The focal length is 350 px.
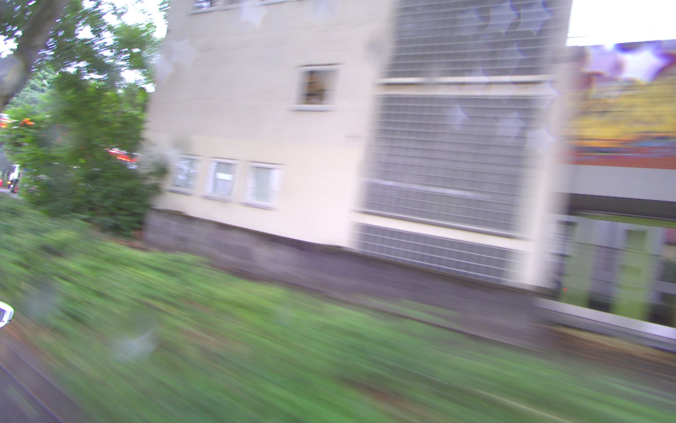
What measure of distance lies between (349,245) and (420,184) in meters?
2.24

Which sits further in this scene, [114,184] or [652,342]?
[114,184]

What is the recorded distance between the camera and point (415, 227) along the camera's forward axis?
812cm

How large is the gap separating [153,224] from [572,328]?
11237mm

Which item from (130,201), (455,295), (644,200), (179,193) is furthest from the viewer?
(179,193)

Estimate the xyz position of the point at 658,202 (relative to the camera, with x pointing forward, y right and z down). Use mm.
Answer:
(6599, 6065, -328)

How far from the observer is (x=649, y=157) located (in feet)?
21.5

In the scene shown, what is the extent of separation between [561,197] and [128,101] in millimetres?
17544

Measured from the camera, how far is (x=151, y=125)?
40.1 feet

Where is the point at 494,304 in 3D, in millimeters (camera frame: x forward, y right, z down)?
(5388, 2399, 1248)

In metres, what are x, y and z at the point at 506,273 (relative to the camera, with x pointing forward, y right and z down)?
(7.24, 3.48, 1.05)

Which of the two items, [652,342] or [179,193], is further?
[179,193]

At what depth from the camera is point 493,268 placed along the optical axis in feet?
24.0

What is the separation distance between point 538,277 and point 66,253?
26.3 feet

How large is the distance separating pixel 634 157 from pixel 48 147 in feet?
61.3

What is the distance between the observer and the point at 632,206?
7.30 m

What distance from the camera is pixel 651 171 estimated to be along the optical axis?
21.4 ft

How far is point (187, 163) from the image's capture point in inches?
455

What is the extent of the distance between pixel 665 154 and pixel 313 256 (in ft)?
22.6

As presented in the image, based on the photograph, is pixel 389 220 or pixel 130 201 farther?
pixel 130 201

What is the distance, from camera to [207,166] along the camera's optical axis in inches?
431

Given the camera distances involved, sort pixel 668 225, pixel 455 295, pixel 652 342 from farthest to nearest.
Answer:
pixel 668 225
pixel 652 342
pixel 455 295

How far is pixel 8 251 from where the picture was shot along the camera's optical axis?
4.39 m
